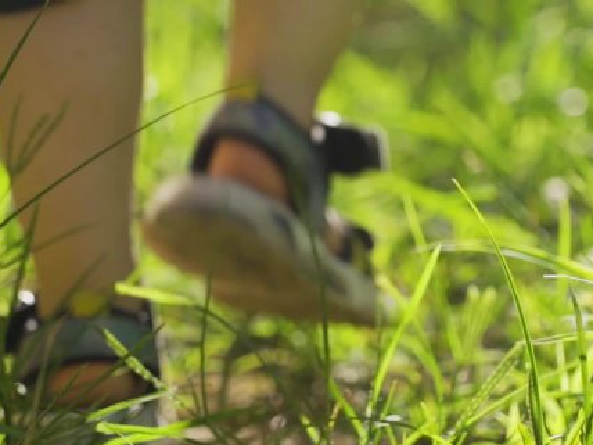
From the lens, the sandal strap at [294, 150] is about 1.41 meters away.
Looking through the camera, the sandal at [268, 228] is about 1.36 meters away.
Of the velcro strap on sandal at [87, 344] and the point at [534, 99], the one farther from the camera is the point at [534, 99].
The point at [107, 65] has a depth from the camera of 1.23 meters.
The distance between the lens and the point at [69, 135] is 1.23 meters.
In camera coordinates, the point at [110, 14] has a depth of 1.23 meters.
